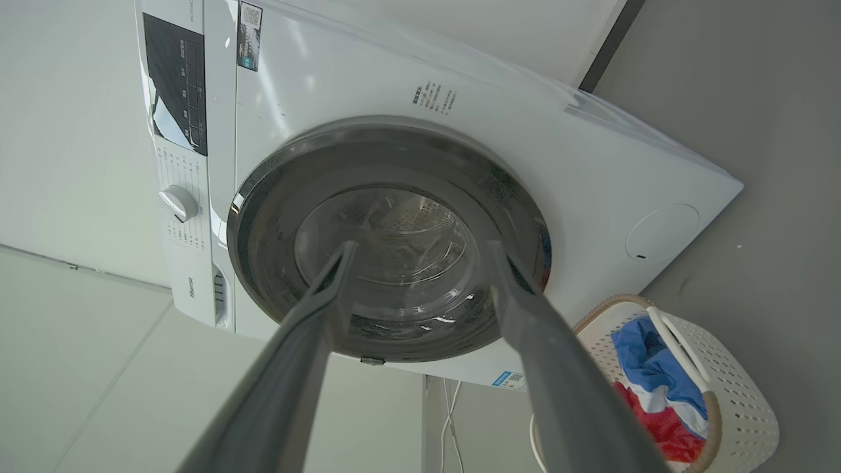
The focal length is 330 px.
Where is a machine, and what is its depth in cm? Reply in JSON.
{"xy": [345, 130], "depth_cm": 35.9}
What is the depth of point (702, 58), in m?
0.600
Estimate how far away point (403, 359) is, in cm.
64.6
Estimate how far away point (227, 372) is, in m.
1.436
